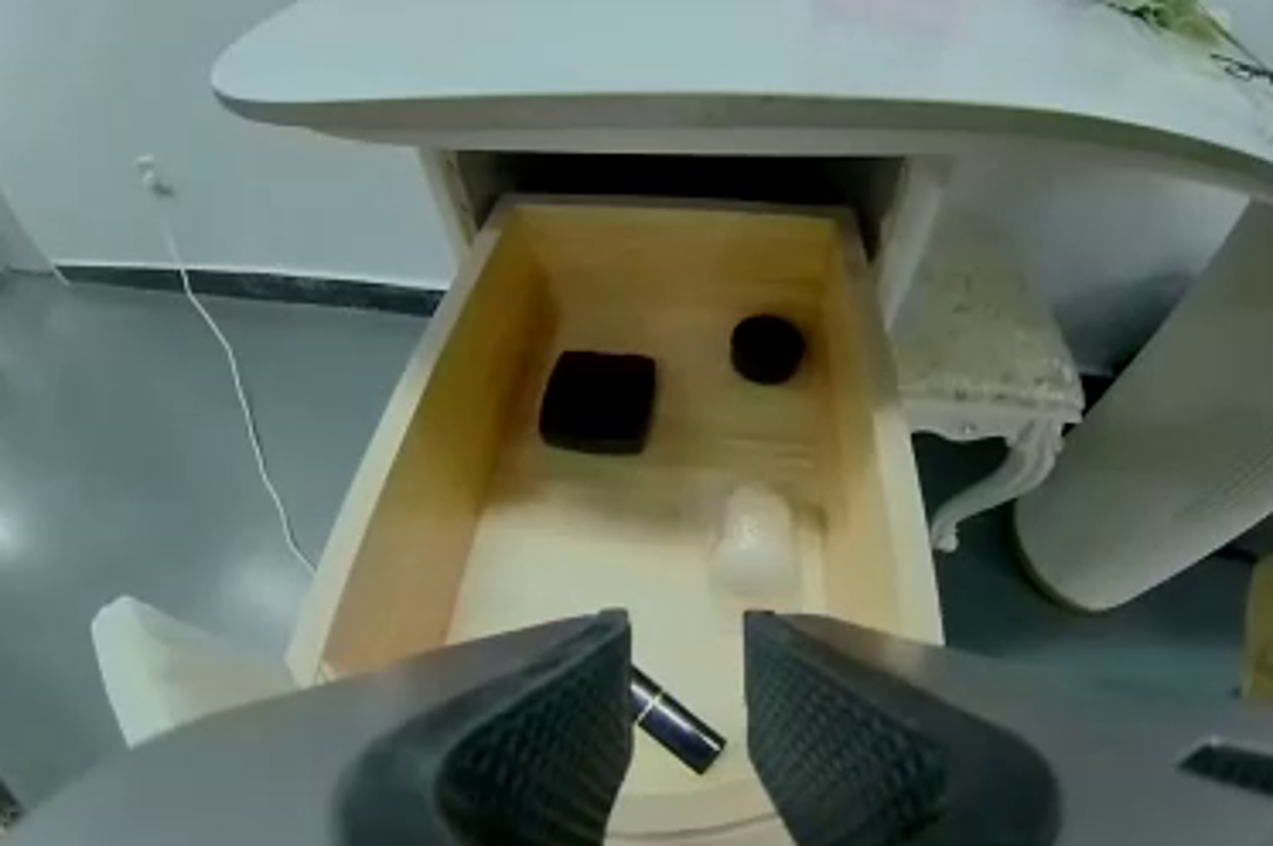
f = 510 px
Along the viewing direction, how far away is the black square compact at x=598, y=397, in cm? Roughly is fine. 31 cm
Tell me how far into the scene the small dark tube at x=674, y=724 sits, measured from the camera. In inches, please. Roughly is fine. 8 in
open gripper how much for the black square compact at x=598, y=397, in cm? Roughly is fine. 7 cm
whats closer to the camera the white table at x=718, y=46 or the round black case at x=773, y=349 The white table
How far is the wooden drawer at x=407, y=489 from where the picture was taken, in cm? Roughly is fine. 20 cm
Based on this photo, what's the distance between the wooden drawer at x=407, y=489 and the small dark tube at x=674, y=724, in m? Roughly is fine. 0.16 m
